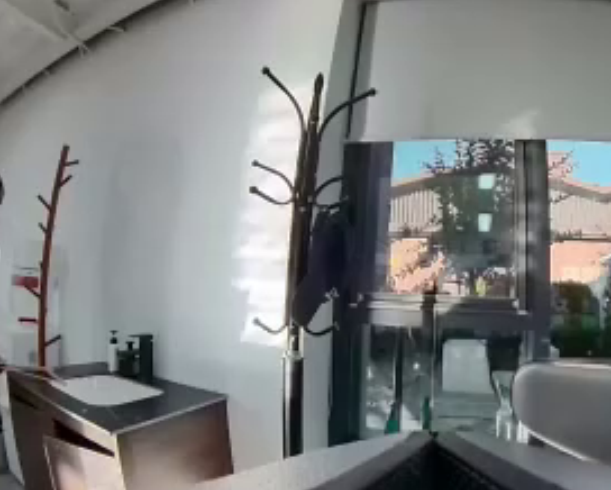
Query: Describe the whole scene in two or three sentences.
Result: A bright room with white walls has a dark branching stand near a large dark-framed window, and a reddish-brown stand with short pegs further left. Below the left-hand stand is a dark-topped cabinet with a white basin, a black tap and small bottles. Through the window, a tree and a building with a pale roof can be seen under a blue sky.
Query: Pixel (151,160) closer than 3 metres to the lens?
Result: Yes.
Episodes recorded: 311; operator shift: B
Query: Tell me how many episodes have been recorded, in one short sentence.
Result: 311 episodes have been recorded.
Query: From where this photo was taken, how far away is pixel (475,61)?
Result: 1.17 metres.
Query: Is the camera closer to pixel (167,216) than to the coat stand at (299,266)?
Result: No.
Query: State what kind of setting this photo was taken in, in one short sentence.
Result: It was taken indoors, in a white-walled room with a washbasin and a large window.
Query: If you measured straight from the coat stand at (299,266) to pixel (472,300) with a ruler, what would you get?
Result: 0.68 metres.
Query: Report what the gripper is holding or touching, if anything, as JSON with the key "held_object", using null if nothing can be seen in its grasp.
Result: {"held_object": null}
